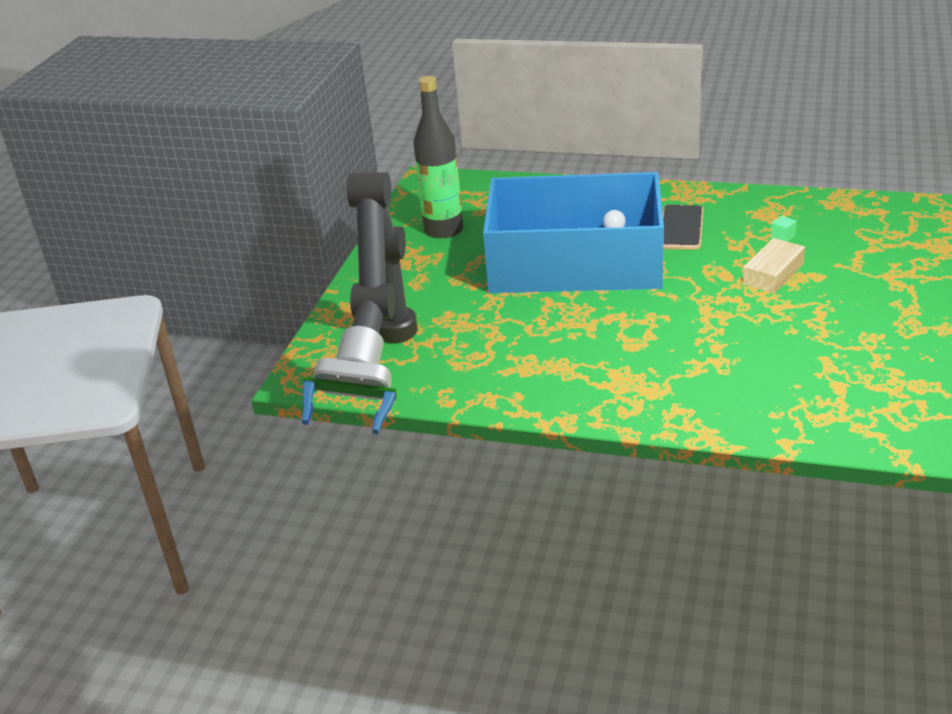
The distance between the lens and the ball at pixel x=614, y=219 is 208 centimeters.
The block at pixel x=773, y=265 and the phone at pixel x=682, y=226 sit about 24 centimeters from each other.
The straight-line distance between the bottle at pixel x=437, y=167 and the ball at pixel x=614, y=219 is 33 centimeters.
Ranking the phone at pixel x=682, y=226 and the surface at x=216, y=527 by depth, the farther comes out as the surface at x=216, y=527.
The distance between the camera and the bottle at pixel x=437, y=167 comes out to 212 centimeters.
The distance of the surface at x=125, y=44 from the surface at x=536, y=275 is about 163 centimeters.
From where the picture was taken, the block at pixel x=773, y=265 is about 197 centimeters away.
